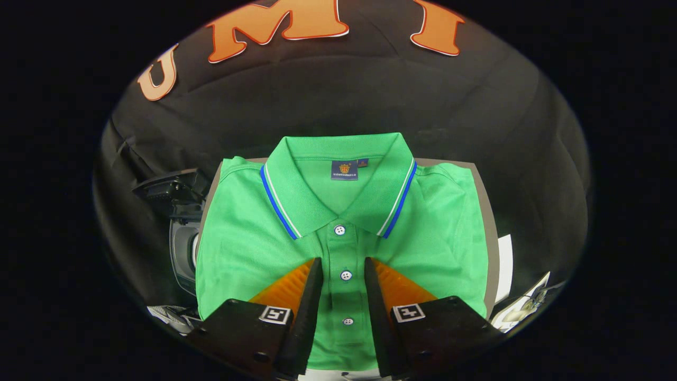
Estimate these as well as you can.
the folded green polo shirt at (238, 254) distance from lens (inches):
5
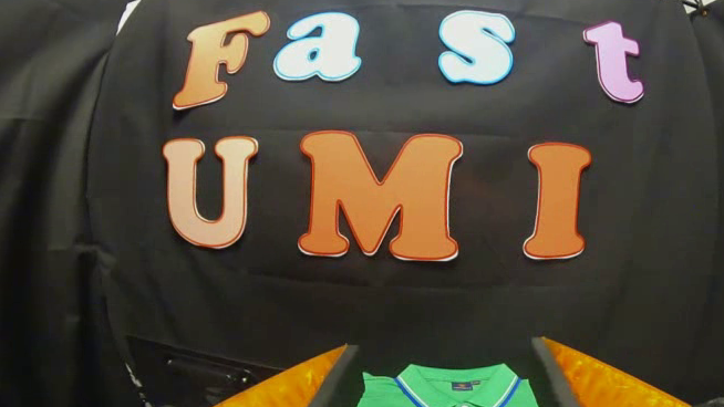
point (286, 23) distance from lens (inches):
34
